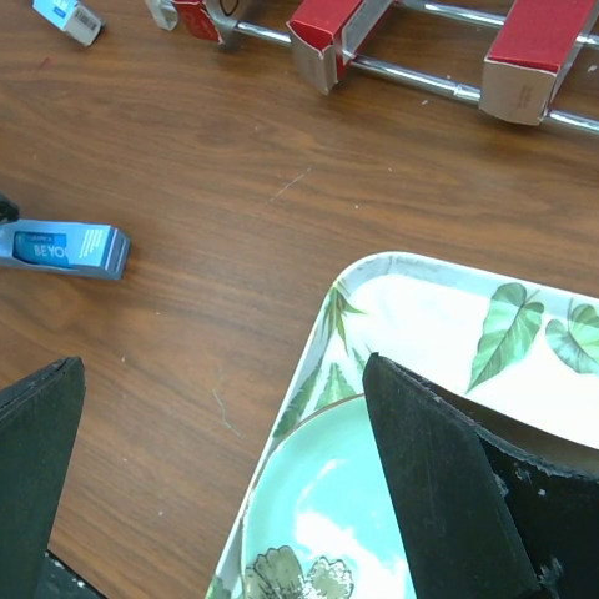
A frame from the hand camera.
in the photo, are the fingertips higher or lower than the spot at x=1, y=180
Lower.
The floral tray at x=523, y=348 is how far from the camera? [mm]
Approx. 297 millimeters.
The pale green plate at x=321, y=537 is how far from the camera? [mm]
Approx. 299 millimeters.
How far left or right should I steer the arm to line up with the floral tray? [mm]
182 millimeters to the right.
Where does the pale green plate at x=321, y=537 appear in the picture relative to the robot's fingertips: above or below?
Below.
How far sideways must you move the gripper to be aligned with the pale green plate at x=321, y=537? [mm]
59 millimeters to the right.
